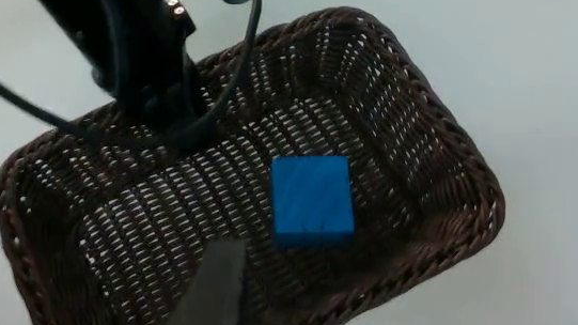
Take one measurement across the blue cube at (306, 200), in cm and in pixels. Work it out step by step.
Real size ≈ 5.5 cm
Edge pixels: (271, 202), (351, 199)
Size in the image = √((351 − 271)² + (202 − 199)²) = 80 px
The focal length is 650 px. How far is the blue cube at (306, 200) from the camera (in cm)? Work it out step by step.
Depth = focal length × real size / size in the image = 650 × 5.5 / 80 = 44.7 cm
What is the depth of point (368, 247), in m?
0.539
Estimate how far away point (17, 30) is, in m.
0.681
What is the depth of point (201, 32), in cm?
68.1
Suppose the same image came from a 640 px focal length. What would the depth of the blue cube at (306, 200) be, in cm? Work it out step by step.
Depth = focal length × real size / size in the image = 640 × 5.5 / 80 = 44.0 cm
